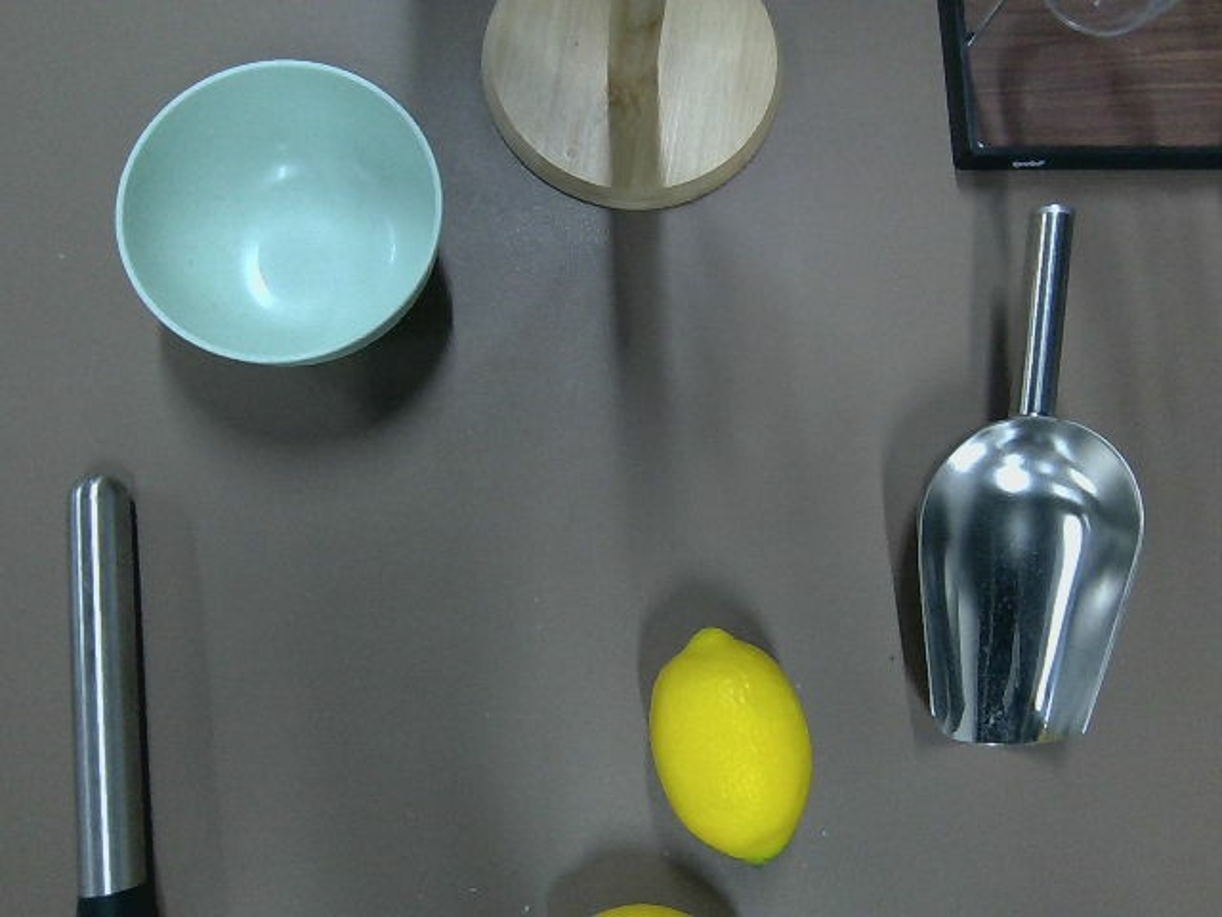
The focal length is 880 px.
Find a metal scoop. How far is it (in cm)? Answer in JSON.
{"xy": [1028, 535], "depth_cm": 38.7}
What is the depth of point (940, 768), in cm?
39.9
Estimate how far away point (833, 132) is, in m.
0.448
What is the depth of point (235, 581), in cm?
39.8
